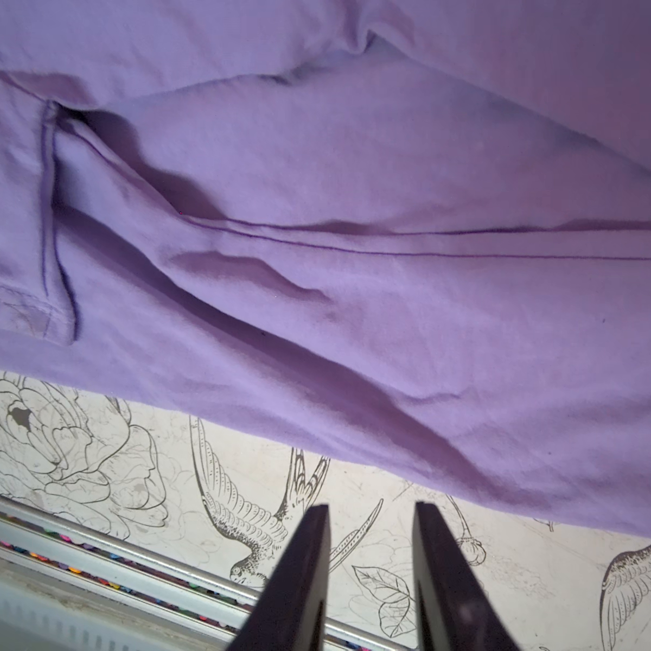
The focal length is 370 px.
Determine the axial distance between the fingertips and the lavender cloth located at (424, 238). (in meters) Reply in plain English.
The along-axis distance from the fingertips to the lavender cloth located at (424, 238) works out to 0.091 m.
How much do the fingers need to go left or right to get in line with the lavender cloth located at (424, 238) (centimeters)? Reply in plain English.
The lateral move that lines the hand up with the lavender cloth located at (424, 238) is 2.1 cm right.
